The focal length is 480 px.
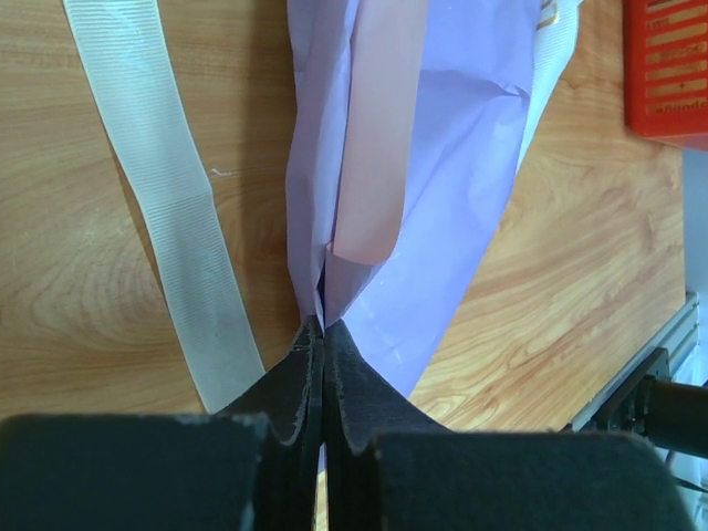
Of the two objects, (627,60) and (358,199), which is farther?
(627,60)

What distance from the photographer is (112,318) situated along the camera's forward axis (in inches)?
5.06

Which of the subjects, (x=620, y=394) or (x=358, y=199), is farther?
(x=620, y=394)

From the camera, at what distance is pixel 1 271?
11.0 cm

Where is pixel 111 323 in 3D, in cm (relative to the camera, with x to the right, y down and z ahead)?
(-6.7, 1.6, 12.8)

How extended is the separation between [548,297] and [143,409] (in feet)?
0.919

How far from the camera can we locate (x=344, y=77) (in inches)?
5.08

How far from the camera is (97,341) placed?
12.6cm

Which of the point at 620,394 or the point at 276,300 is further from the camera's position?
the point at 620,394

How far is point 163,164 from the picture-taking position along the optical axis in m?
0.139

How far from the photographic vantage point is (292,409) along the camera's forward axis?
7.9 centimetres

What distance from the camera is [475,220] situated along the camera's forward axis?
0.182 meters

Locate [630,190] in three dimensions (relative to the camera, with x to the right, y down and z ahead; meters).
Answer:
(0.262, -0.071, 0.467)

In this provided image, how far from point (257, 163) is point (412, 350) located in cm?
8.7

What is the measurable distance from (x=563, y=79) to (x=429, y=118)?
0.240m

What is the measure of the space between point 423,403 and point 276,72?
0.531 ft

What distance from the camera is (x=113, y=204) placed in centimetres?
12.9
